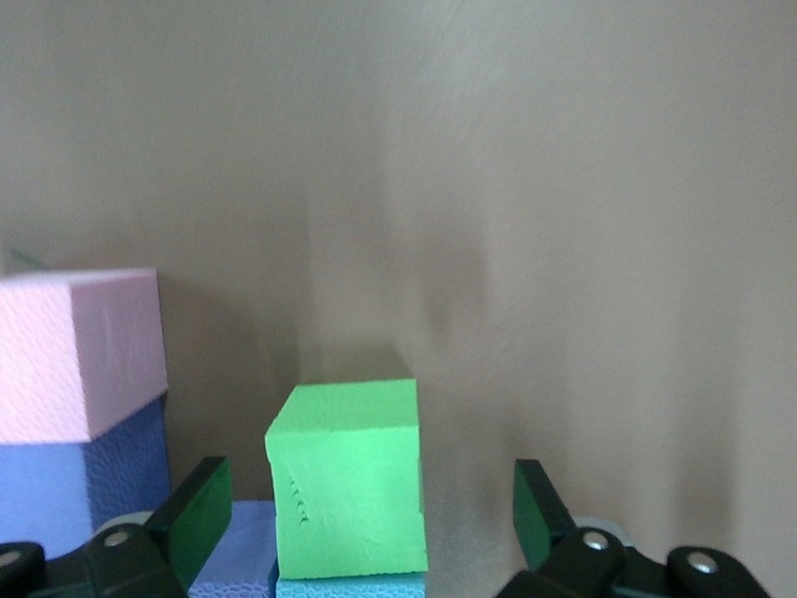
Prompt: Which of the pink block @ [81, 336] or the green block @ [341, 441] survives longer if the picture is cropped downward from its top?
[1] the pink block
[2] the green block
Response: [2]

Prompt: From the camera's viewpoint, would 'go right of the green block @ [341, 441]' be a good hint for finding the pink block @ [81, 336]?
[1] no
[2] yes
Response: [1]

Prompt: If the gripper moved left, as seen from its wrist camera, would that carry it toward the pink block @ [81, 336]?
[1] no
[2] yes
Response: [2]

